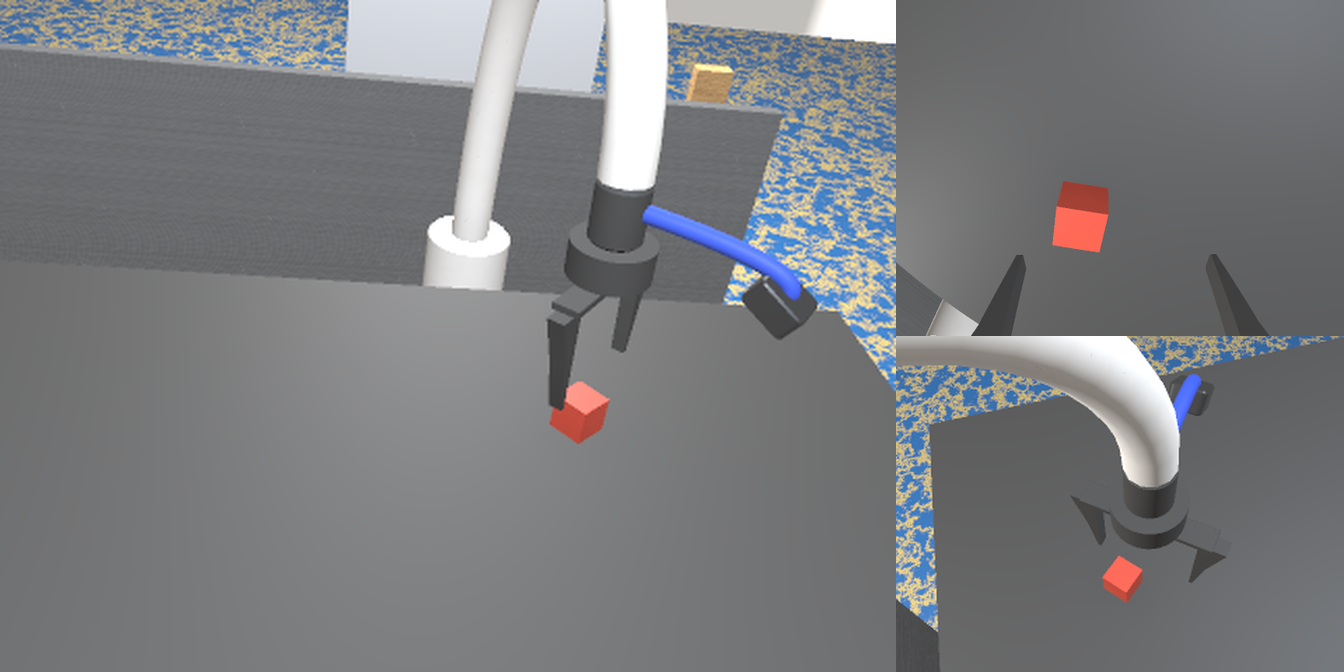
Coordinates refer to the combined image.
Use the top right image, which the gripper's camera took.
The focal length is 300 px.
[request] Estimate the distance between the camera and the block near (x=1080, y=217). Use inches.
[reply] 7.2 in
[request] Distance from camera to the point at (x=1336, y=226): does it exceed 4 in?
[reply] Yes
[request] What's the camera's distance to the point at (x=1132, y=138), in inches?
[reply] 7.6 in
